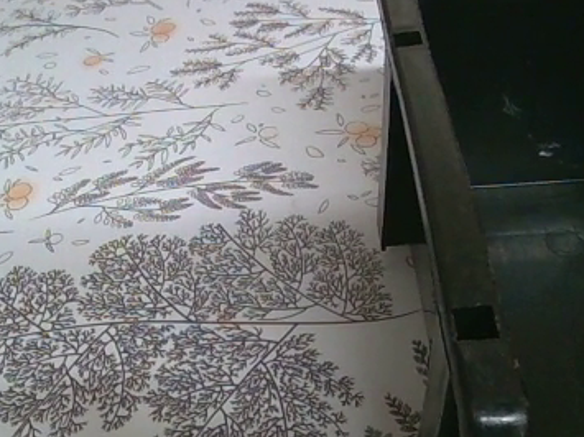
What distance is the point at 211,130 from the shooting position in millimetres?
281

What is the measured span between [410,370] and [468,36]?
10.0 cm

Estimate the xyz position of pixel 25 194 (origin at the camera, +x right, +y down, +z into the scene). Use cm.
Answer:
(-11.1, -1.0, 26.1)

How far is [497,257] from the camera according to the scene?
0.708ft

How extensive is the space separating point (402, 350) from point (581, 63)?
0.103m

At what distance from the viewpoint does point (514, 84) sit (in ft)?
0.682

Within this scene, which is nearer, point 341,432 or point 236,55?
point 341,432

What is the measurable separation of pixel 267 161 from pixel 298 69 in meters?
0.067

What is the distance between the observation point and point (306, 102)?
29.0 cm

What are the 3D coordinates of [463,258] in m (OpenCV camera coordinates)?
(0.031, 0.007, 0.118)

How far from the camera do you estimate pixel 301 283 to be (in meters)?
0.217

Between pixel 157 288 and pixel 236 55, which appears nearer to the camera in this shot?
pixel 157 288

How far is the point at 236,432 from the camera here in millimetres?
179

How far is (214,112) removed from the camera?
0.290 metres

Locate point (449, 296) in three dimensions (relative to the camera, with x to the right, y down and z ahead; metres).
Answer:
(0.027, 0.014, 0.112)

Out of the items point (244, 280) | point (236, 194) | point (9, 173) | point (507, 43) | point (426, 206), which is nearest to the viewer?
point (426, 206)

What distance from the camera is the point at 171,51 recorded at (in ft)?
1.085

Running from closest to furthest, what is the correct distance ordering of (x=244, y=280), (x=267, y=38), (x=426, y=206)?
(x=426, y=206)
(x=244, y=280)
(x=267, y=38)

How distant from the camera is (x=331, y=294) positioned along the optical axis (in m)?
0.213

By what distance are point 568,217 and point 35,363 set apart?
0.609 feet

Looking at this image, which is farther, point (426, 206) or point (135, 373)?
point (135, 373)

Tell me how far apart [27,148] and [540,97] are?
8.29 inches

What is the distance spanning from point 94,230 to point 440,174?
15.2cm
